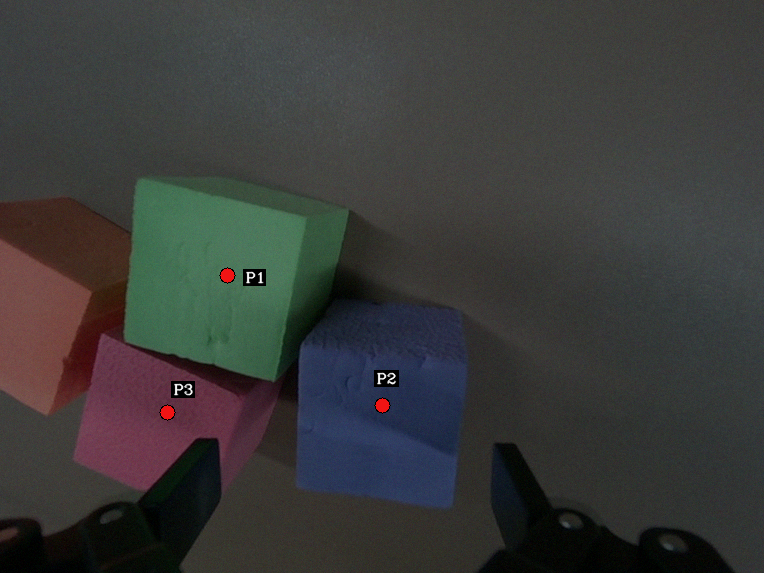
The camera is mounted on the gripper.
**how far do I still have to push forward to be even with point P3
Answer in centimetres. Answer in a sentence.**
The approach depth from the fingertips to point P3 is about 1.1 cm.

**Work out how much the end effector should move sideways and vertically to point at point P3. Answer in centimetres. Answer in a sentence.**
Aligning the claw with point P3 in the end effector's frame takes 7.2 cm left and 1.5 cm up.

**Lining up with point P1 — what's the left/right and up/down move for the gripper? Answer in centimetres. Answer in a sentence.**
The horizontal and vertical correction to target point P1 is 4.3 cm left and 6.8 cm up.

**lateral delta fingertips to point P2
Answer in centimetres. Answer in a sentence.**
The horizontal offset in the image from the tool tip to point P2 is 0.9 cm right.

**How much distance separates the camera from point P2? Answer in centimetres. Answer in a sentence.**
From where the picture was taken, point P2 is about 16.3 cm away.

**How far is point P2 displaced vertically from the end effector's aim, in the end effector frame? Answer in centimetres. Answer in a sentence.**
On the wrist cam picture, point P2 is away from where the fingers aim, vertically, by 2.2 cm up.

